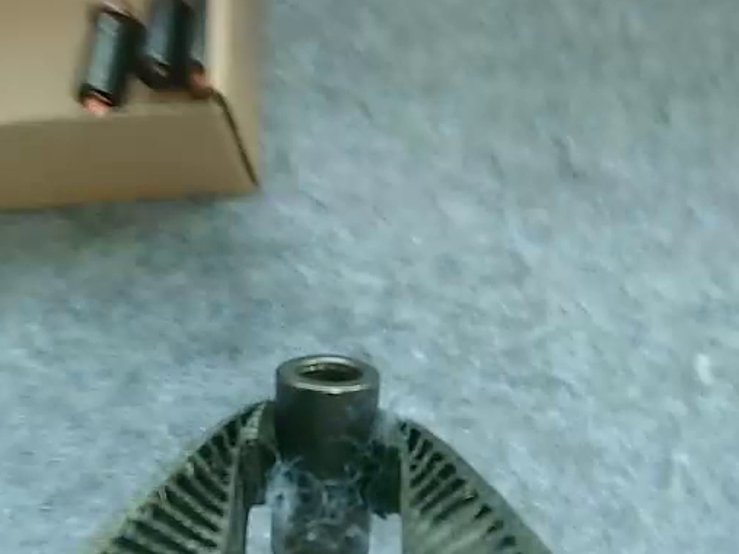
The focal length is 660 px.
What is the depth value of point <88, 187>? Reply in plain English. Roughly 24.1cm from the viewpoint.
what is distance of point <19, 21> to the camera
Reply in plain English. The camera is 28.9cm from point <19, 21>.
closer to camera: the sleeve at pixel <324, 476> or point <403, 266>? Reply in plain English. The sleeve at pixel <324, 476> is closest.
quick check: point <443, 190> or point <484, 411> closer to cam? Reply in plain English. Point <484, 411>.
